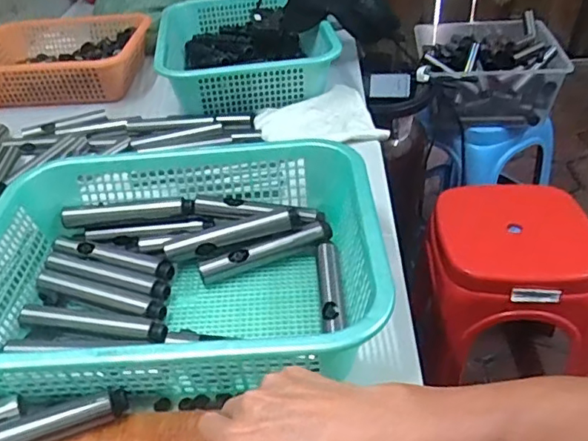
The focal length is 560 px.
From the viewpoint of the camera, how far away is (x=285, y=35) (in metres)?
1.044

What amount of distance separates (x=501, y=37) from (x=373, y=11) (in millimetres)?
377

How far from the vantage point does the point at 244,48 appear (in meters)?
1.001

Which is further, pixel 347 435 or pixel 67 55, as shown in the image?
pixel 67 55

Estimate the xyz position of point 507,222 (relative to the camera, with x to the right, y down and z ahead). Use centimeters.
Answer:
(37.9, 0.4, 101.1)

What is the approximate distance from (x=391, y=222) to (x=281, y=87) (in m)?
0.343

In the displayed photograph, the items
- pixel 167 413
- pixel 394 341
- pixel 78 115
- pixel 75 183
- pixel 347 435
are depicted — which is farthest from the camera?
pixel 78 115

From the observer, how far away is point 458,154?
4.316 feet

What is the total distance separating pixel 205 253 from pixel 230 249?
2.7 cm

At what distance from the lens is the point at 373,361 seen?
51.3cm

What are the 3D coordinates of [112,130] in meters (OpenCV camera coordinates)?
(-0.290, -0.144, 0.876)

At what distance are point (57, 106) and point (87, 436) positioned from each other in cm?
71.1

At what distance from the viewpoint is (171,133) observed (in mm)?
828

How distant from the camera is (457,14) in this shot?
7.645 ft

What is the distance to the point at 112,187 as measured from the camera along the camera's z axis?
64.8cm

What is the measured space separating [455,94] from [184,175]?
2.492 feet

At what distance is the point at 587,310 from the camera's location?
3.020ft

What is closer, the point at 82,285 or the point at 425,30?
the point at 82,285

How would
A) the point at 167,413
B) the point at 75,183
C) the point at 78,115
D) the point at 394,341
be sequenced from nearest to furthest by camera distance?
the point at 167,413, the point at 394,341, the point at 75,183, the point at 78,115

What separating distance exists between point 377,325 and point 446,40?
44.55 inches

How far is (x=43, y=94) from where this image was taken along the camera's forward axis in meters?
0.986

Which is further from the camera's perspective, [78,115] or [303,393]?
[78,115]

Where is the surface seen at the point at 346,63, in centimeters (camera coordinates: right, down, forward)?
(9.9, -29.7, 105.6)
